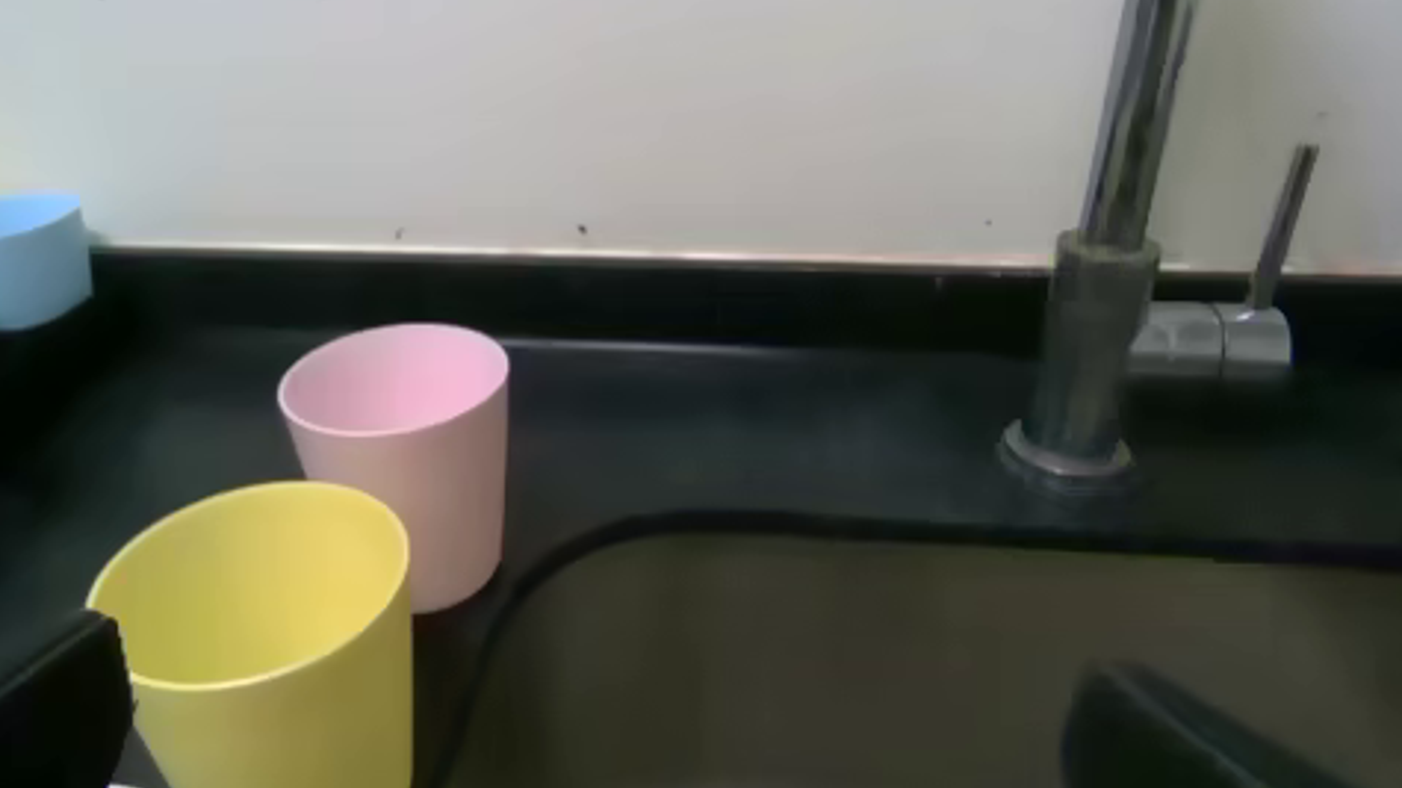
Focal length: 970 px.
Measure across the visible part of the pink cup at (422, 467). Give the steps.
Physical size: about 6.5 cm
Endpoints: (305, 467), (503, 467)
Apparent size = 503 - 305 = 198 px
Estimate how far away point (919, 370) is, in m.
0.462
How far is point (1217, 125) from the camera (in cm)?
44.3
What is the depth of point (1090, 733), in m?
0.092
